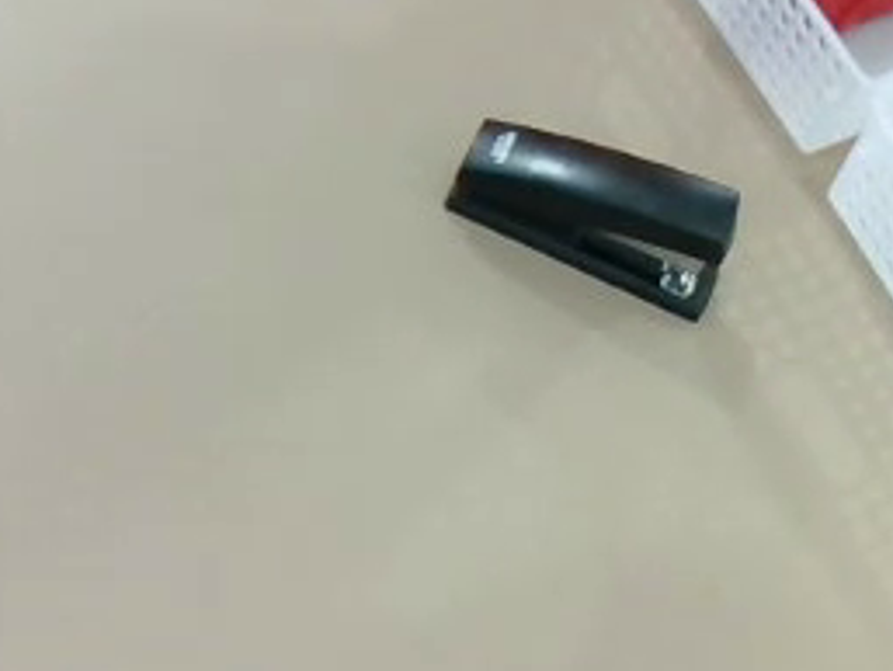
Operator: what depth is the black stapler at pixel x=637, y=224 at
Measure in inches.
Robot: Roughly 19.5 in.
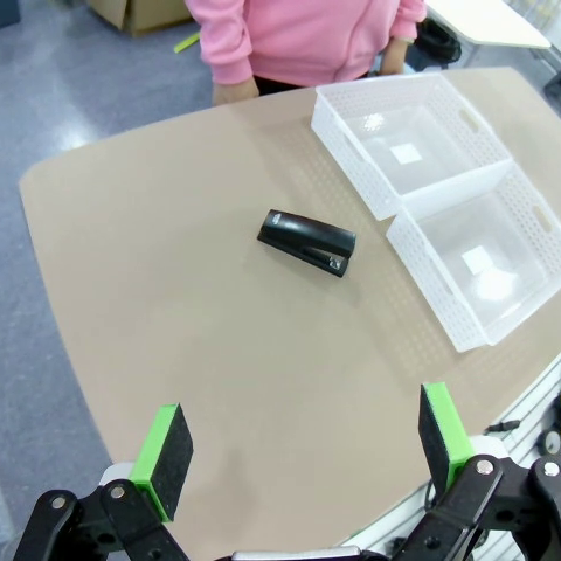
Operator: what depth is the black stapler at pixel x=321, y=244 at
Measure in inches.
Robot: Roughly 19.5 in.
